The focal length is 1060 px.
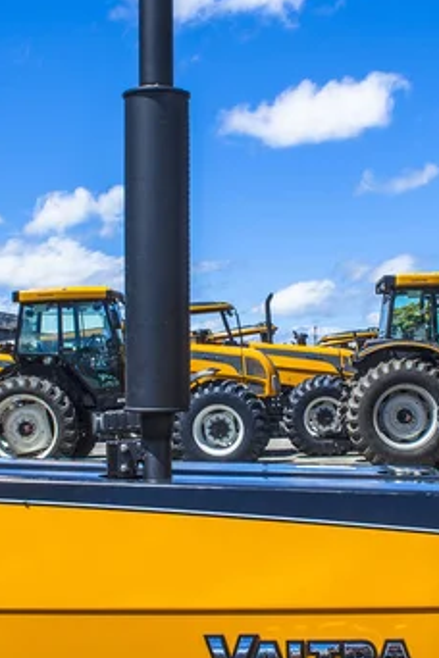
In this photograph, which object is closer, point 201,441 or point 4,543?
point 4,543

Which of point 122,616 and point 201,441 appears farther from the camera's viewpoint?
point 201,441

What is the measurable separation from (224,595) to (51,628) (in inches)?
12.9

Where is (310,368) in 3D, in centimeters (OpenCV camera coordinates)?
(131, 57, 1510)

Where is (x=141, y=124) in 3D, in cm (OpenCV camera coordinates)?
(-15, -39, 204)

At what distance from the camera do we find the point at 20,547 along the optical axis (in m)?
1.97

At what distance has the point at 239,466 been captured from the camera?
2452 mm

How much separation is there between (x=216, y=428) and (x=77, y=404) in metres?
1.72

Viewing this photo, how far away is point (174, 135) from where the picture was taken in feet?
6.70

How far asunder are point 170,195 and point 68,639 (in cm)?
85

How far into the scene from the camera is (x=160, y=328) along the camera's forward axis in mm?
2001

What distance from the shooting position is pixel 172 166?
203 centimetres

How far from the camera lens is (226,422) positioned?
12.7 meters

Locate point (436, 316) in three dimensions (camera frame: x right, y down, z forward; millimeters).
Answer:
(2645, -151, 12847)

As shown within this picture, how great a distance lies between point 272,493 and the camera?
2.00 metres

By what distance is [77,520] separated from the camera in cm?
197

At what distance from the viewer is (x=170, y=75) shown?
2048mm

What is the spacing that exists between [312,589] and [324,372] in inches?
521

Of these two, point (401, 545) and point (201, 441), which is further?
point (201, 441)

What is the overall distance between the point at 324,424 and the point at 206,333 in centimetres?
242

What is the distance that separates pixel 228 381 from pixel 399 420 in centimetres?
245
